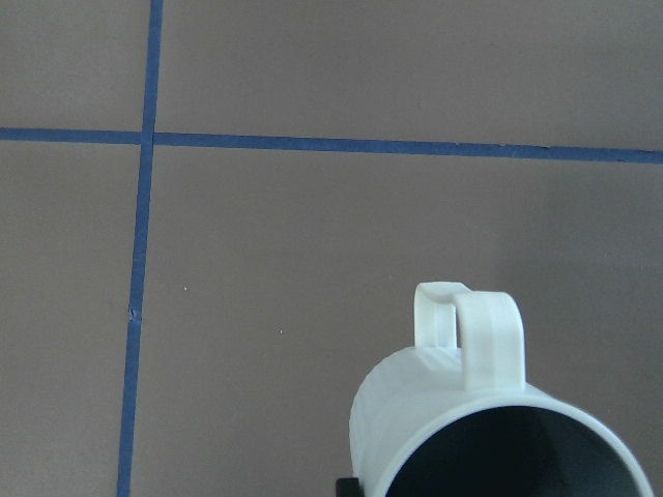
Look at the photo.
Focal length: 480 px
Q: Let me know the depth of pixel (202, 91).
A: ~0.371 metres.
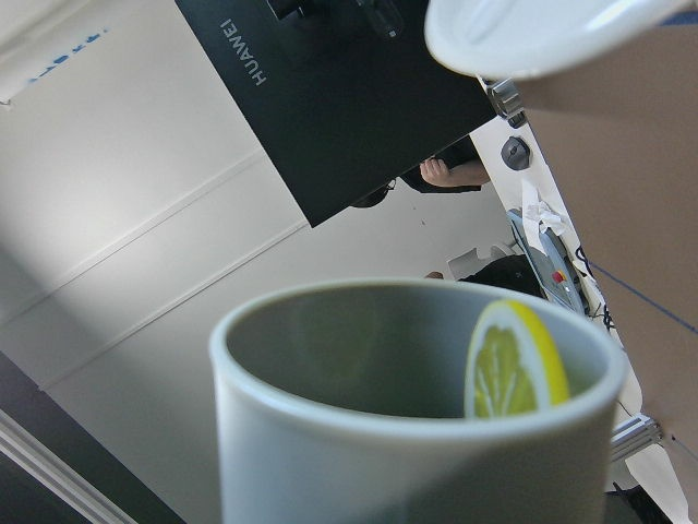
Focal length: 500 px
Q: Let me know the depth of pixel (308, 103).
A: ~0.731 metres.
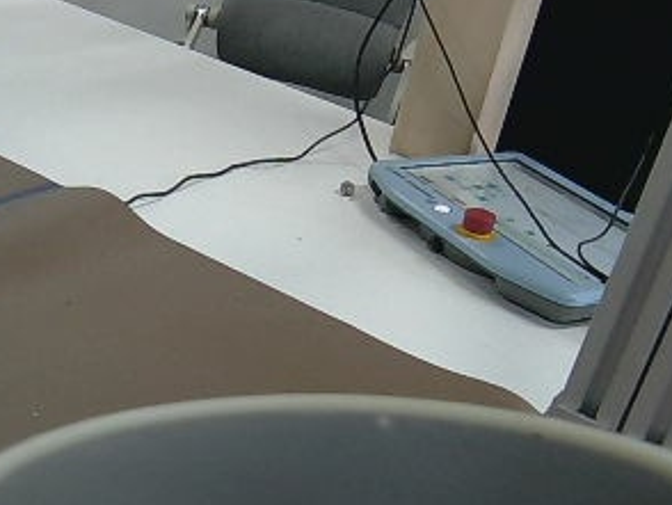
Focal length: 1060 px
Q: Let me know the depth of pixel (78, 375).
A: ~0.514 metres.
